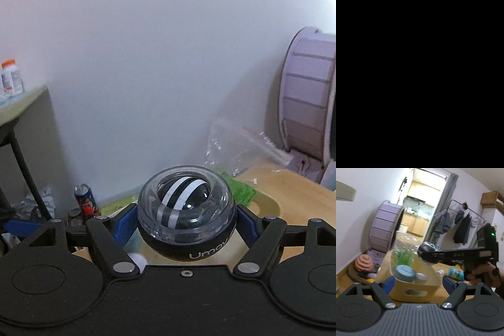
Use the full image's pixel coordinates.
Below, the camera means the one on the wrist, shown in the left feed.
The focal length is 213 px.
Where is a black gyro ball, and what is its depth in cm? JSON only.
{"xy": [186, 212], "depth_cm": 12.1}
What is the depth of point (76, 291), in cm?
4.0
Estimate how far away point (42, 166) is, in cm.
63.4
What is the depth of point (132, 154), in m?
0.81
